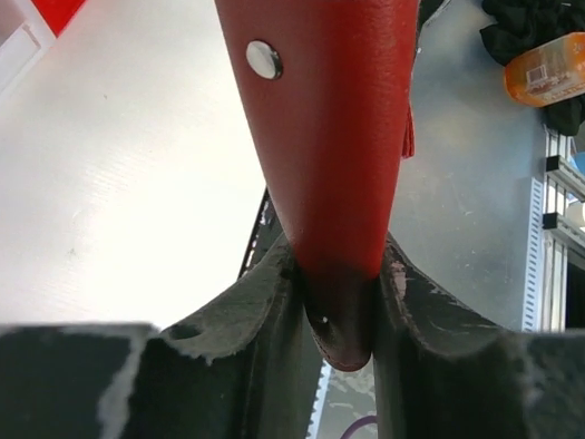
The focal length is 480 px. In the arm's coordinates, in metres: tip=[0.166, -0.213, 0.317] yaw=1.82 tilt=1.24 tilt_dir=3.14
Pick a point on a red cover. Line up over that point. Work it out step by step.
Red cover: at (333, 16)
Going straight down, the gripper lands at: (113, 282)
Error right in the image: about -0.057 m (as if seen from straight overhead; perspective puts the point's pixel right of the landing spot)
Error up in the image: about 0.011 m
Image right, in the arm's axes = (cos(yaw), sin(yaw)) = (cos(1.82), sin(1.82)) = (-0.247, 0.969)
Image up, in the arm's axes = (-sin(yaw), cos(yaw)) = (-0.969, -0.247)
Move = error right * image right + error up * image up = -0.057 * (-0.247, 0.969) + 0.011 * (-0.969, -0.247) = (0.003, -0.058) m
Target = tip + move = (0.166, -0.213) + (0.003, -0.058) = (0.169, -0.271) m
Distance to move = sqrt(0.003^2 + (-0.058)^2) = 0.058 m
Lined up already (within 0.02 m)? 0.058 >= 0.02, so no
